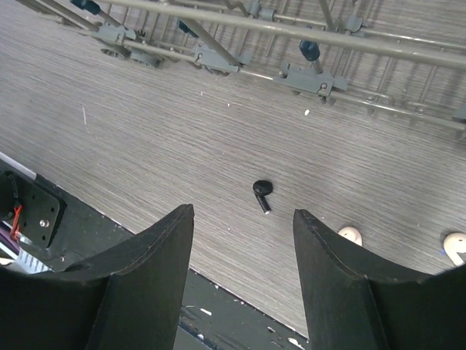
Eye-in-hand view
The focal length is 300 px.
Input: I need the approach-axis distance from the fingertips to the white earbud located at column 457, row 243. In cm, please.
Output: I'd say 2.7 centimeters.
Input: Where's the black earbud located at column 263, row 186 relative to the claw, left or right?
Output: Right, no doubt.
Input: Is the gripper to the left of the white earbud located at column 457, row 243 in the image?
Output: Yes
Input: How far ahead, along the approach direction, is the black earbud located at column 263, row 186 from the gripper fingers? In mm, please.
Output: The black earbud located at column 263, row 186 is 94 millimeters ahead.
